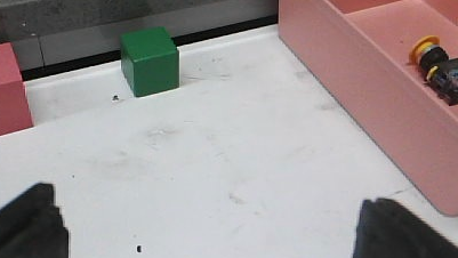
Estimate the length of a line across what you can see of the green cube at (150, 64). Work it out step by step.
True size ≈ 6.4 cm
Edges: (144, 30), (156, 92)
Size in the image = √((156 − 144)² + (92 − 30)²) = 63 px
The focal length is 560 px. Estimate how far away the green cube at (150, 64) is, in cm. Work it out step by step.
Depth = focal length × true size ÷ size in the image = 560 × 6.4 ÷ 63 = 56.9 cm
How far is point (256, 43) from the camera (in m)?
0.65
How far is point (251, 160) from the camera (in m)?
0.52
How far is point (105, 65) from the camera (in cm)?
60.8
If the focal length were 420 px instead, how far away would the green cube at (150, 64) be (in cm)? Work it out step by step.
Depth = focal length × true size ÷ size in the image = 420 × 6.4 ÷ 63 = 42.7 cm
